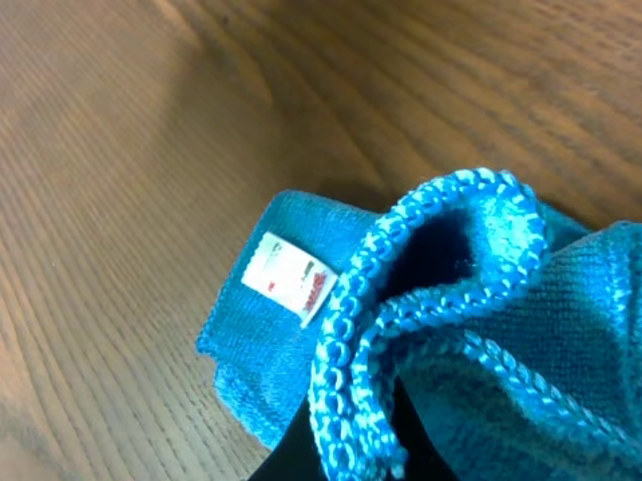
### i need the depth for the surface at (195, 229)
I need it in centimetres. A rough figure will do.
The estimated depth of the surface at (195, 229) from the camera is 21 cm.

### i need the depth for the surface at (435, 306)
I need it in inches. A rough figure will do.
The camera is separated from the surface at (435, 306) by 3 in.

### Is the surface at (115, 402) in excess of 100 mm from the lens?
yep

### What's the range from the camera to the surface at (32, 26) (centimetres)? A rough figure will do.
The depth of the surface at (32, 26) is 31 cm.

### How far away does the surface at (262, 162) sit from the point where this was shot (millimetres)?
In this image, the depth of the surface at (262, 162) is roughly 203 mm.

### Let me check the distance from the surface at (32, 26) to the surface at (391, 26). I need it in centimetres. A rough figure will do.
The real-world distance between the surface at (32, 26) and the surface at (391, 26) is approximately 26 cm.

